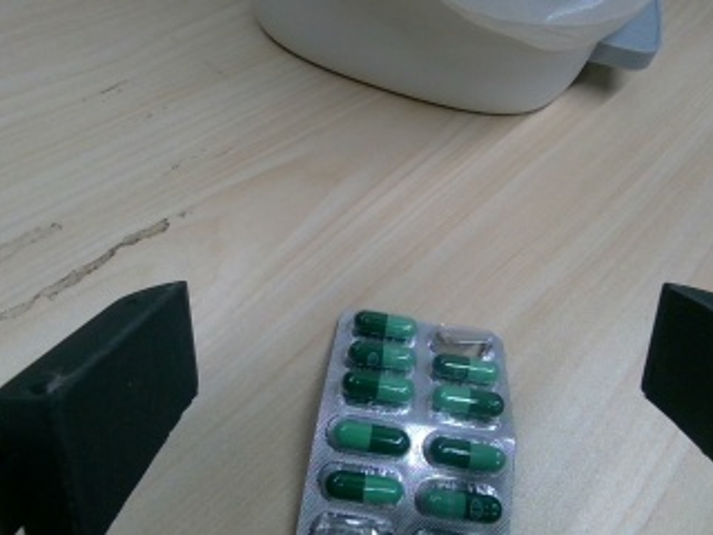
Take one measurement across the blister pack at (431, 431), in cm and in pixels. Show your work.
Physical size ≈ 5.9 cm
Opposite edges: (317, 420), (514, 440)
Size in pixels = √((514 − 317)² + (440 − 420)²) = 198 px
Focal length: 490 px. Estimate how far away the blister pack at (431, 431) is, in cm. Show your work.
Depth = focal length × physical size / size in pixels = 490 × 5.9 / 198 = 14.6 cm
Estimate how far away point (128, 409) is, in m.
0.071
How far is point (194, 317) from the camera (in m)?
0.162
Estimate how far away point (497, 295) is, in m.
0.183
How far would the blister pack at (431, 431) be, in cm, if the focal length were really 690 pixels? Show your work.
Depth = focal length × physical size / size in pixels = 690 × 5.9 / 198 = 20.6 cm
